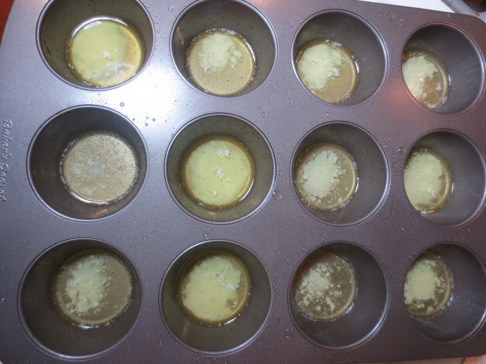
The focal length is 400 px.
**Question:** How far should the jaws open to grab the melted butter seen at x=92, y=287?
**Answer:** 51 millimetres.

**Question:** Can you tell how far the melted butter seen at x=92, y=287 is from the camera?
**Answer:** 249 millimetres.

